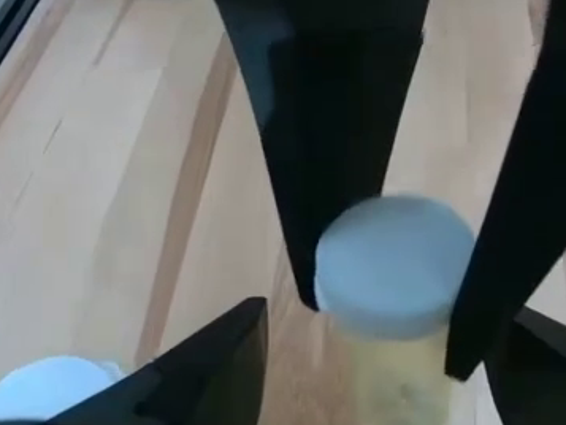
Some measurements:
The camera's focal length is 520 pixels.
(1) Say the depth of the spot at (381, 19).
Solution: roughly 0.082 m
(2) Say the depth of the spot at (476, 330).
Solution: roughly 0.077 m
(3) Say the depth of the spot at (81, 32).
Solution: roughly 0.338 m
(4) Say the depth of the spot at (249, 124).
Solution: roughly 0.288 m
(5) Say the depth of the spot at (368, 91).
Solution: roughly 0.085 m
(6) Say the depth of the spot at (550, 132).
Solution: roughly 0.056 m
